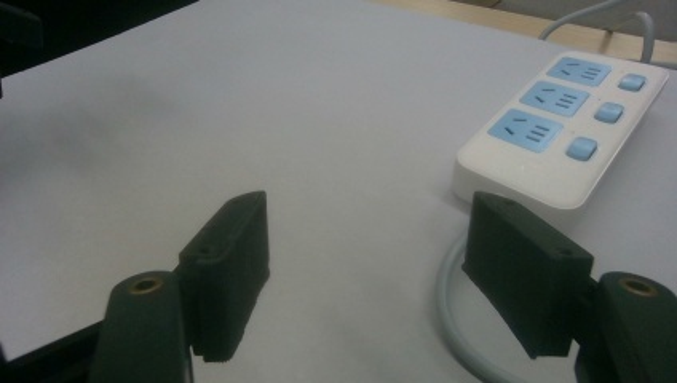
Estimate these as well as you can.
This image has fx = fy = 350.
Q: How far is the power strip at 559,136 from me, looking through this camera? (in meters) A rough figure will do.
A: It's 0.20 metres away.
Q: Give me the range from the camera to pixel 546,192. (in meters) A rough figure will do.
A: Estimated at 0.18 metres.
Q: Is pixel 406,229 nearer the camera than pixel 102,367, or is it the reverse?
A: That would be pixel 102,367.
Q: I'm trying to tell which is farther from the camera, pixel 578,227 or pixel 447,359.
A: My answer is pixel 578,227.
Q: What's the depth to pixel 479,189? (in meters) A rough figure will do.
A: Depth: 0.20 metres.
